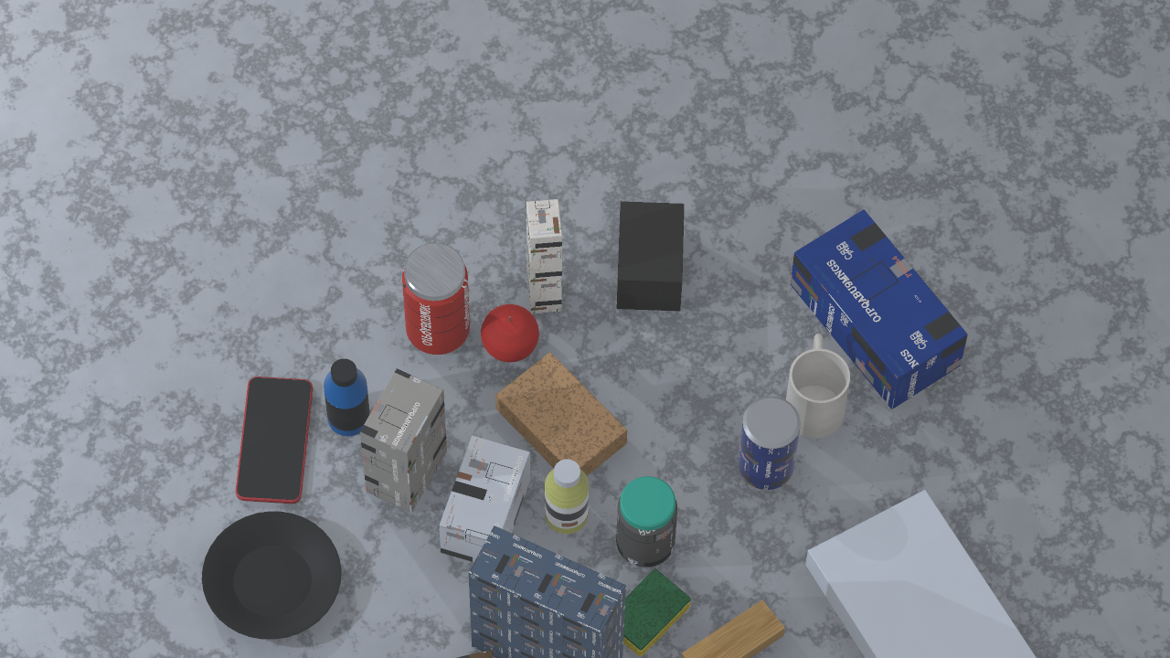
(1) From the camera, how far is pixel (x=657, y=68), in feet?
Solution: 15.0 ft
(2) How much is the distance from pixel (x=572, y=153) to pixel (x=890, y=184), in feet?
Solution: 1.3 ft
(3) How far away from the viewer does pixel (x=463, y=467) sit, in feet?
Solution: 13.9 ft
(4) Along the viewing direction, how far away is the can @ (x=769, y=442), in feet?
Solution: 13.8 ft
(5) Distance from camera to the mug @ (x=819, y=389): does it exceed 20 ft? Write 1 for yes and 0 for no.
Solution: 0
